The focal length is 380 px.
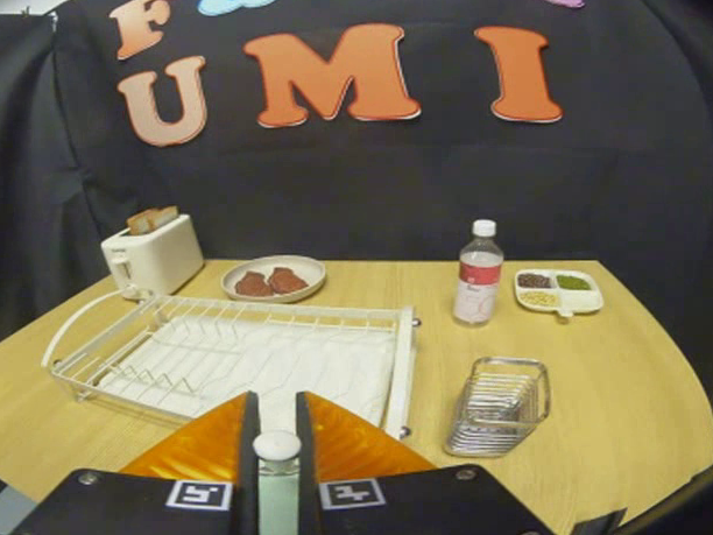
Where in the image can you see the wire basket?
(496,405)

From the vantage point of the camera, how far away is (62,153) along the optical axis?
32.33 inches

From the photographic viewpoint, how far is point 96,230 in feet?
3.087

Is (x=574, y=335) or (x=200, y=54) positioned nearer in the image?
(x=574, y=335)

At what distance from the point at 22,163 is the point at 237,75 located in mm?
691

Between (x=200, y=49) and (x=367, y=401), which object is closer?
(x=367, y=401)

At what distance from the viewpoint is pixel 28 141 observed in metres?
0.737

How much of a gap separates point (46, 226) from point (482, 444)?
3.849 feet

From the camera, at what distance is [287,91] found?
730 mm

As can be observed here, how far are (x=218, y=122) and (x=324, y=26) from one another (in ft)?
1.180

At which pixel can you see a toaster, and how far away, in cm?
(152, 257), 61.0 cm

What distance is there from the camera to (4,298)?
2.374ft

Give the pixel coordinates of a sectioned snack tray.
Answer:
[559,289]

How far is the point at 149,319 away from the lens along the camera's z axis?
1.864 feet

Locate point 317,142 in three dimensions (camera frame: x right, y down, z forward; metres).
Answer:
(-0.073, -0.305, 0.773)

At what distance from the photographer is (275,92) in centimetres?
73.6

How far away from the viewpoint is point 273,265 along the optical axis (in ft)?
2.501

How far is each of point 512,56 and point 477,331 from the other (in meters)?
0.611

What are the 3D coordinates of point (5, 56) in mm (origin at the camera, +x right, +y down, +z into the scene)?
(-971, -746, 581)

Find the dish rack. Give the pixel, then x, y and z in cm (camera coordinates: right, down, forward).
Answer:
(233, 361), at (-15.8, 14.5, 47.3)

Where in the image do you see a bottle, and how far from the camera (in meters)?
(477, 273), 0.496 meters
